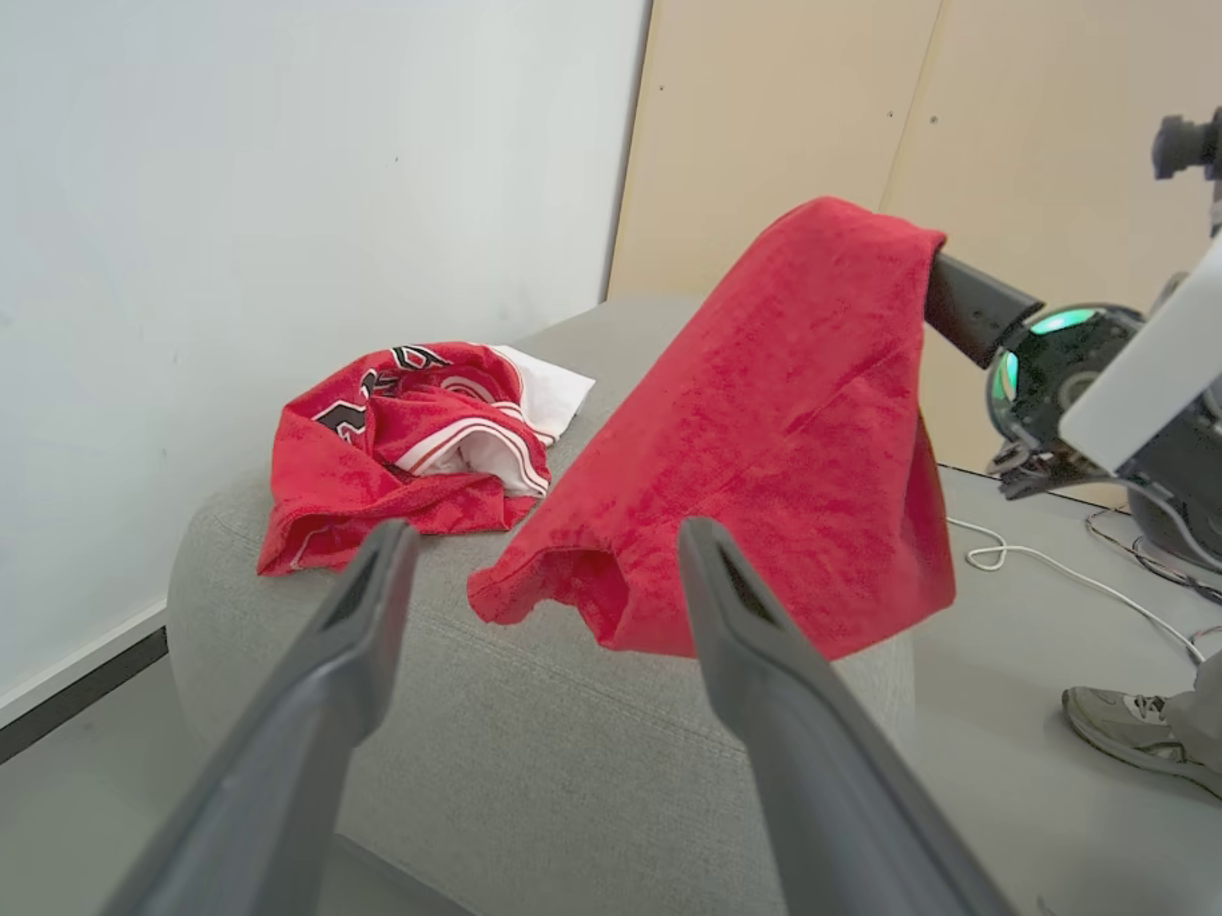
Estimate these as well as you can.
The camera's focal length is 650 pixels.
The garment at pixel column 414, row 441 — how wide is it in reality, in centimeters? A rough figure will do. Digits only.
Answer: 14
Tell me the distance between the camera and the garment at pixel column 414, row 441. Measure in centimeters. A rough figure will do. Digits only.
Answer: 45
